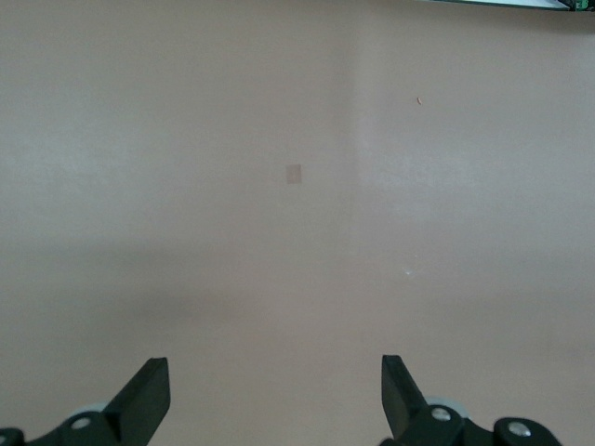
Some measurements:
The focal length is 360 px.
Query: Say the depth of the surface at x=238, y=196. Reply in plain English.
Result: Measured from the camera, the surface at x=238, y=196 is 22.4 inches away.
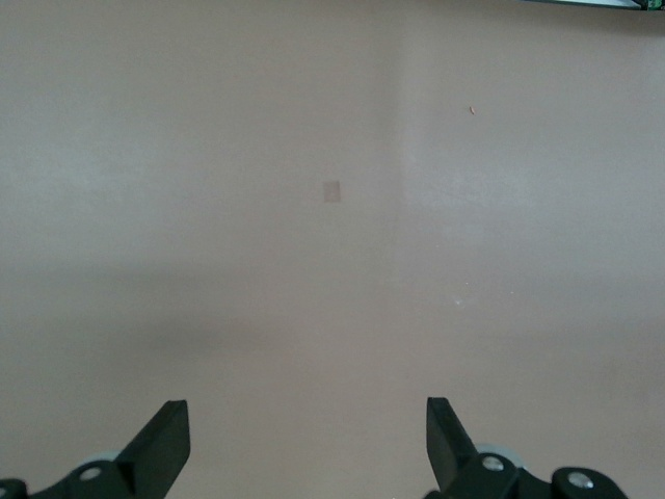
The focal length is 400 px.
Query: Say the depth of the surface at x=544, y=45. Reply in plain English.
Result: Measured from the camera, the surface at x=544, y=45 is 22.3 inches away.
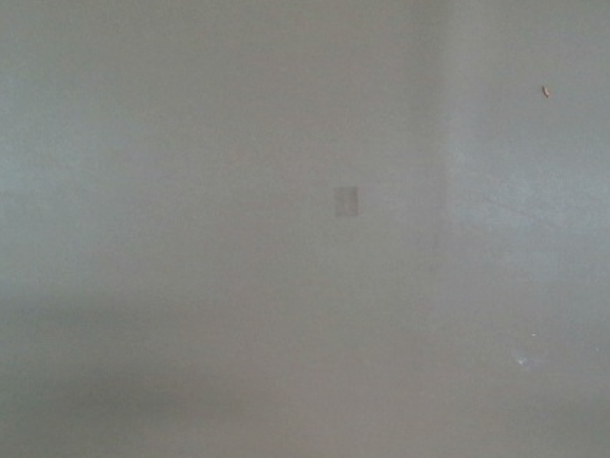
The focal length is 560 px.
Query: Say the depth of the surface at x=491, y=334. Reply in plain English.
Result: Measured from the camera, the surface at x=491, y=334 is 22.1 inches away.
